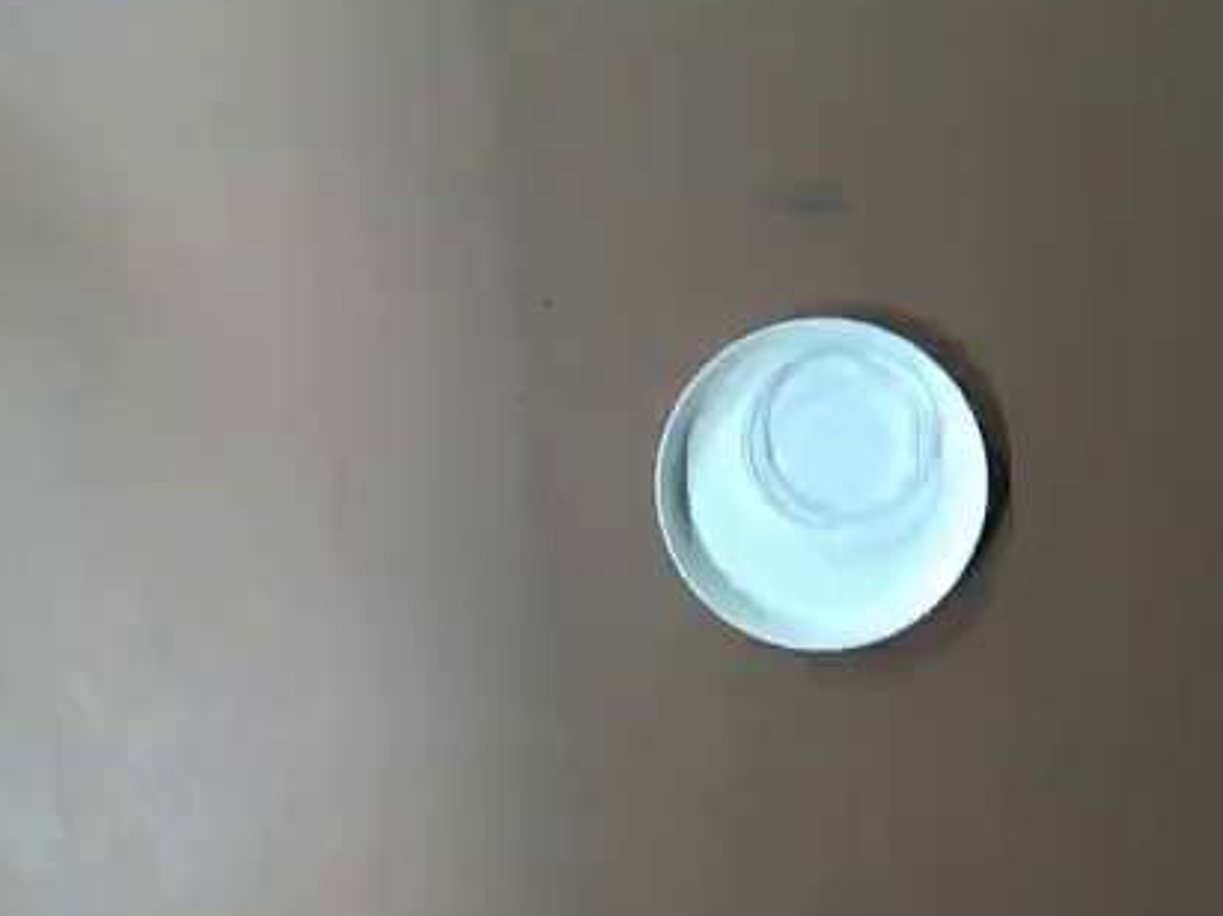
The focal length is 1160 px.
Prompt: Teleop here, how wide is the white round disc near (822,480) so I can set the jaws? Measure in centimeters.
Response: ~18.5 cm

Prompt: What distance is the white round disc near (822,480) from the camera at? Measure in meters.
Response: ~0.657 m

